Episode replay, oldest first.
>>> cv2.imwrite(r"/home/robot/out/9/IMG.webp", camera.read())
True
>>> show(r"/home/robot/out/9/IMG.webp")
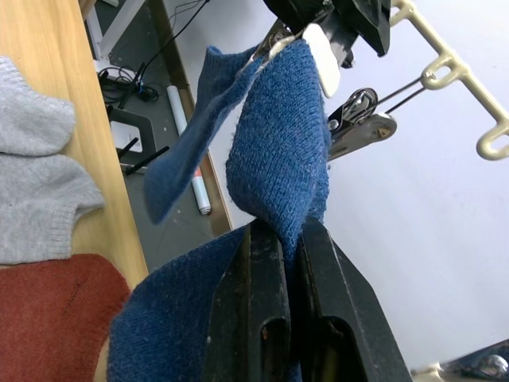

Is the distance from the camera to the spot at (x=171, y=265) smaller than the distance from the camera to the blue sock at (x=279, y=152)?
no

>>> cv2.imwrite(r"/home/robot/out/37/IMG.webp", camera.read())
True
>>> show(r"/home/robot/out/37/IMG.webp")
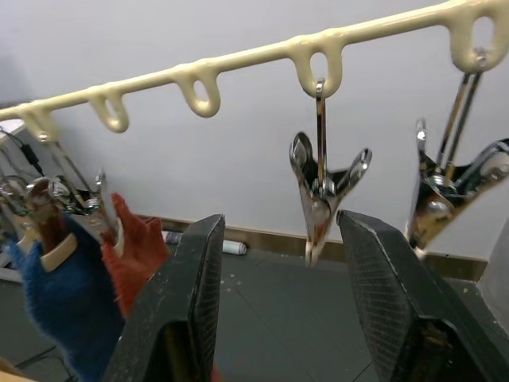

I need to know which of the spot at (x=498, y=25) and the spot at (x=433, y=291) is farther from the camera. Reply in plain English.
The spot at (x=498, y=25), by depth.

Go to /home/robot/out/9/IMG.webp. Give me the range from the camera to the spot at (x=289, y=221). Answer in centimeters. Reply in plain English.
Roughly 7.8 cm.

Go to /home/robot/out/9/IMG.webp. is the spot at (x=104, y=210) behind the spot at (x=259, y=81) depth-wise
yes

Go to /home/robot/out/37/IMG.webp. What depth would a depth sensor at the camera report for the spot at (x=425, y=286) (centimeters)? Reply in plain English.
The spot at (x=425, y=286) sits about 6.3 cm away.

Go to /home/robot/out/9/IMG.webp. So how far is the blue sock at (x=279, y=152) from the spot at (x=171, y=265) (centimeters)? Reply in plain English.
5.8 cm

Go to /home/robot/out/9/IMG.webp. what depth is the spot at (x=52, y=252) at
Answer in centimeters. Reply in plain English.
Somewhere near 21.5 cm.

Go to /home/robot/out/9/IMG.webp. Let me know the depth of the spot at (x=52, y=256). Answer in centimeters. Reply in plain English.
Its depth is about 21.4 cm.

